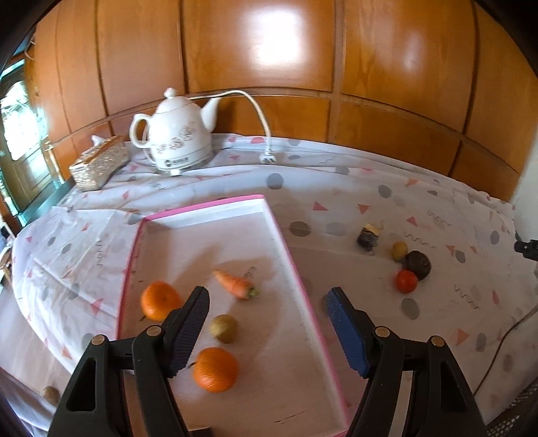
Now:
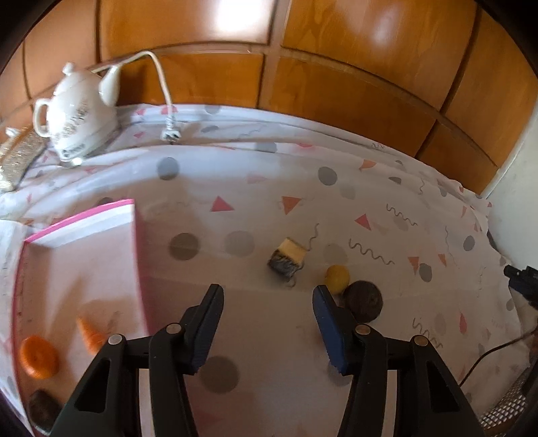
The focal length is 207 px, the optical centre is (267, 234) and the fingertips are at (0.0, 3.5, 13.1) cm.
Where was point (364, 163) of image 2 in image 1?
[409, 181]
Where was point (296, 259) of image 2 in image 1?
[376, 233]
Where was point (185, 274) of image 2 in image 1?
[305, 244]
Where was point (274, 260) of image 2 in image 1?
[363, 234]
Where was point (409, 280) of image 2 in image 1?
[448, 259]
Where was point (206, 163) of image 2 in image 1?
[302, 179]
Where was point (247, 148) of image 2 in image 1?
[329, 171]
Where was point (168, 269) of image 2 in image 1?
[292, 241]
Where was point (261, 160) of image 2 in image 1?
[340, 179]
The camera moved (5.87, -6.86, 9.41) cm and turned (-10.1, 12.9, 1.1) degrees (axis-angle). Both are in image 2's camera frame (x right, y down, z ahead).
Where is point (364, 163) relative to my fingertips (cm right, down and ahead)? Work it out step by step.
In image 1: (409, 181)
Lens distortion: too large to triangulate
Depth ~ 27.8 cm
Right of the camera ~ 14.9 cm
Down from the camera ~ -10.8 cm
From the fingertips = (right, down, depth) - fingertips = (14.9, -10.8, 27.8) - (0.0, 3.5, 13.1) = (14.9, -14.3, 14.7) cm
Would closing now pinch that exact spot? no
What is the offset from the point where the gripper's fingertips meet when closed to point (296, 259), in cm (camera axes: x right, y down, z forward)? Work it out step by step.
In image 1: (376, 233)
Lens distortion: noticeable, but triangulation still works here
Corrected for the turn = (376, 233) rotated by (10.1, -12.9, -1.1) degrees = (323, 196)
Parallax in y = 196 - 259 = -63 px
Pixels from centre = 196 - 234 = -38 px
Depth = (focal length * move down - pixels from centre * move ahead) / parallax = (207 * (-6.86) - (-38) * 9.41) / (-63) = (-1420.02 - (-357.58)) / (-63) = -1062.44 / (-63) = 16.9 cm
Right of the camera = (x - centre x) * depth / focal length = (296 - 267) * 16.9 / 207 = 2.4 cm
Down from the camera = (y - centre y) * depth / focal length = (259 - 234) * 16.9 / 207 = 2.0 cm
From the fingertips = (right, down, depth) - fingertips = (2.4, 2.0, 16.9) - (0.0, 3.5, 13.1) = (2.4, -1.5, 3.8) cm
Would closing now pinch that exact spot? no
